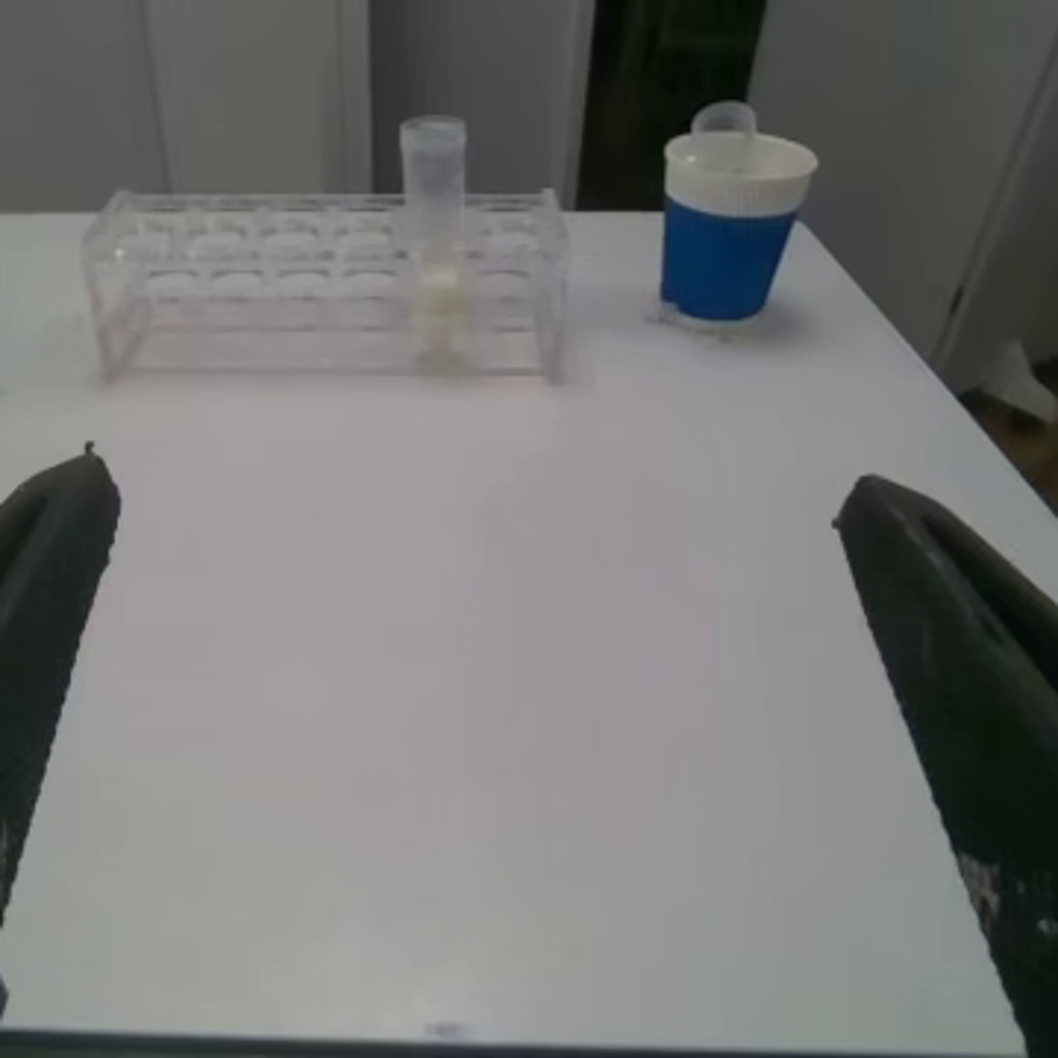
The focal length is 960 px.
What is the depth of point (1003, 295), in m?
1.599
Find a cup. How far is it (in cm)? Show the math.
Location: (742, 171)
Edge pixels: (667, 193), (786, 237)
Span in pixels = sqrt((786 - 667)^2 + (237 - 193)^2) = 127 px
True span ≈ 6.6 cm
Depth = focal length * true span / span in pixels = 960 * 6.6 / 127 = 49.9 cm
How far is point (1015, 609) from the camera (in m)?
0.094
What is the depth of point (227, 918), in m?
0.268
